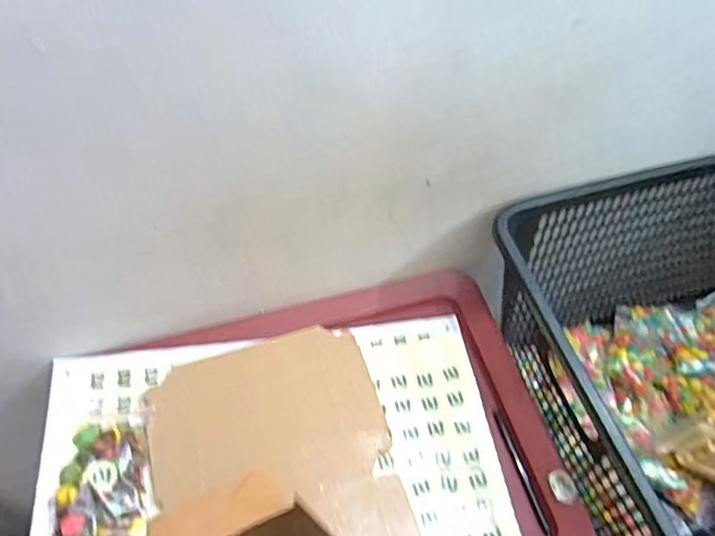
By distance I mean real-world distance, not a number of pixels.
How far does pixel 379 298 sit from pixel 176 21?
449 millimetres

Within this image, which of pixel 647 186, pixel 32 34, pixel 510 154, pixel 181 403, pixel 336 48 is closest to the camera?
pixel 32 34

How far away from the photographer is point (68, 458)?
64.7 cm

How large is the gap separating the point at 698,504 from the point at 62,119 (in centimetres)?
87.9

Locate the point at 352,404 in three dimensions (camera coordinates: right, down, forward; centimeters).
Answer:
(-0.6, 15.7, 70.3)

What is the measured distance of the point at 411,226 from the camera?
0.689m

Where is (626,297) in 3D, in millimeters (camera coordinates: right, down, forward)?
(422, 45, 951)

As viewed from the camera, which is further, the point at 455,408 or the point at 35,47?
the point at 455,408

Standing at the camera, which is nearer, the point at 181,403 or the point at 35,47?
the point at 35,47

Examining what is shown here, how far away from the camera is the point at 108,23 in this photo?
392 millimetres

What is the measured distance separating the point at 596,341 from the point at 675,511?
23.7cm

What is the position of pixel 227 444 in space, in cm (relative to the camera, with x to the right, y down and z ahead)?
(-14.5, 19.6, 67.9)

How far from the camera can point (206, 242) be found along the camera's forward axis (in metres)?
0.622

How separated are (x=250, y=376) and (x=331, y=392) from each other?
0.327ft

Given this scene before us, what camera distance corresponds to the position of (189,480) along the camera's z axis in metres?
0.653

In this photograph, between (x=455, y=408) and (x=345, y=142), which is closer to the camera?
(x=345, y=142)

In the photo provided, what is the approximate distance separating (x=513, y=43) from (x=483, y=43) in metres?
0.028

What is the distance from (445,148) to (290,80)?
19.5 centimetres

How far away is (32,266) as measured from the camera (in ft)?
1.935

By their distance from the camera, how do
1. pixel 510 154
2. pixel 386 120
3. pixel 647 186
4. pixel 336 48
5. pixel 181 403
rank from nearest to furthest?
pixel 336 48 < pixel 386 120 < pixel 510 154 < pixel 181 403 < pixel 647 186

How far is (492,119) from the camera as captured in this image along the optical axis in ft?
1.913

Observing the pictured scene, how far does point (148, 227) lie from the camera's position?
1.889ft

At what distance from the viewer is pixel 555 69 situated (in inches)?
21.70
